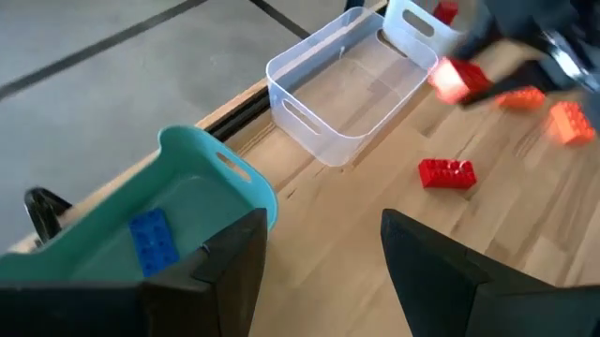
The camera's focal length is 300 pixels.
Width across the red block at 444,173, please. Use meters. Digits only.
0.034
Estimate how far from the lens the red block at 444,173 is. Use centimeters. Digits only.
37.6
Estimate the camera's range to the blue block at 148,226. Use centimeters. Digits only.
30.1
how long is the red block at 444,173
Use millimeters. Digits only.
68
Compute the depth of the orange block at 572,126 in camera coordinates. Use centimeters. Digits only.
44.3
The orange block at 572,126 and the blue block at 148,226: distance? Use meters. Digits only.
0.583
